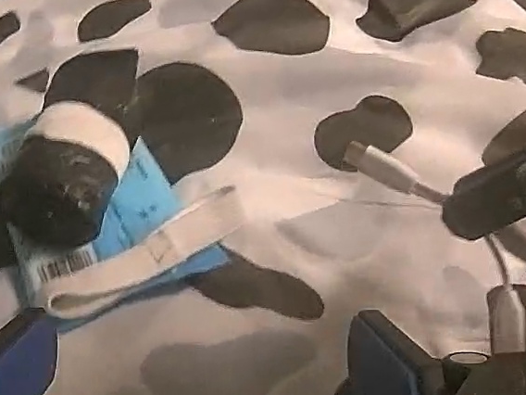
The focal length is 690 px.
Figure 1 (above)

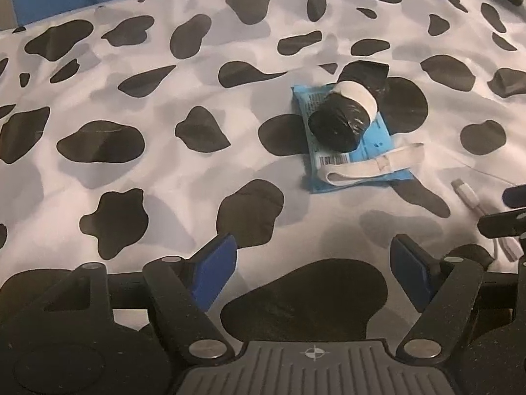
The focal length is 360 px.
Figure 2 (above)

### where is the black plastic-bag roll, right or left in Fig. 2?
Right.

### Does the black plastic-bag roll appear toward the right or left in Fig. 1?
Left.

